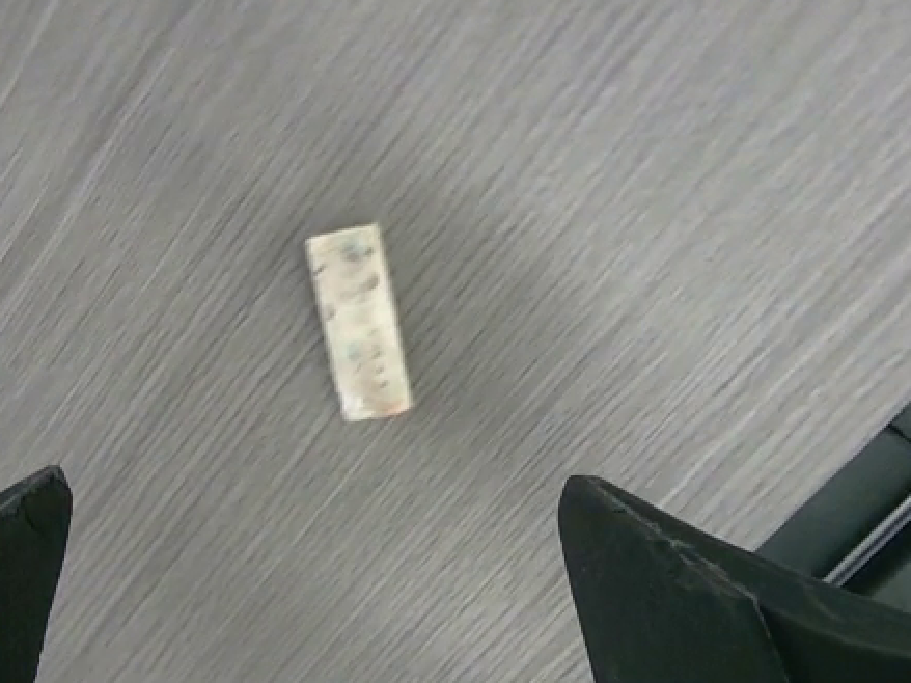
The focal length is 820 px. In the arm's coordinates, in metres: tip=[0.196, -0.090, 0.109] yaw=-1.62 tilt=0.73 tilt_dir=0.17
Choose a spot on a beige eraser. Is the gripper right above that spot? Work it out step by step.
Beige eraser: at (349, 270)
Spot straight below the gripper: (382, 398)
Offset right in the image ≈ -0.010 m
Offset up in the image ≈ 0.036 m
Image right, in the arm's axes = (cos(yaw), sin(yaw)) = (cos(-1.62), sin(-1.62)) = (-0.049, -0.999)
Image up, in the arm's axes = (-sin(yaw), cos(yaw)) = (0.999, -0.049)
Move = offset right × image right + offset up × image up = -0.010 × (-0.049, -0.999) + 0.036 × (0.999, -0.049) = (0.036, 0.008) m
New position = tip + move = (0.196, -0.090) + (0.036, 0.008) = (0.232, -0.082) m
Length of the move = √(0.036² + 0.008²) = 0.037 m
Lined up (within 0.02 m)? 0.037 ≥ 0.02, so no
